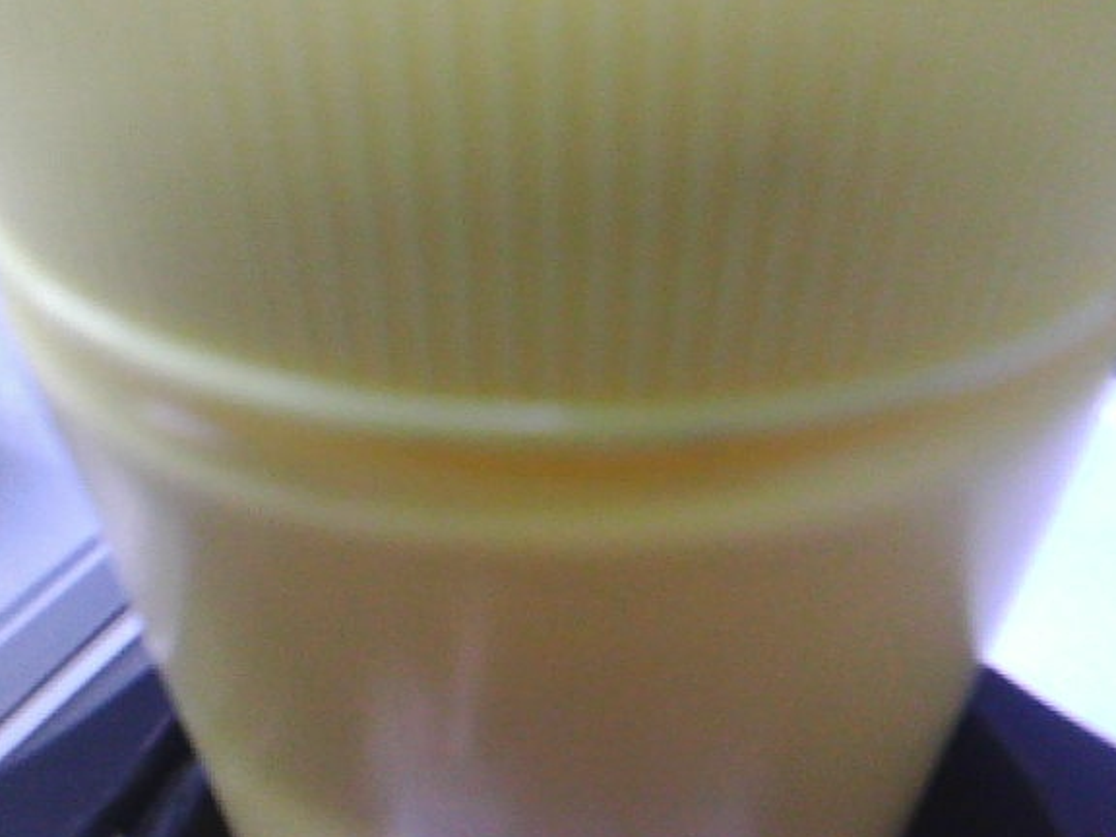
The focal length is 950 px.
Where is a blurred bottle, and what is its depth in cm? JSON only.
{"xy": [543, 402], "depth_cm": 12.4}
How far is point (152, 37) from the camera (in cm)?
11.8
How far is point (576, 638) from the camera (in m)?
0.08
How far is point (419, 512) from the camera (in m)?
0.09
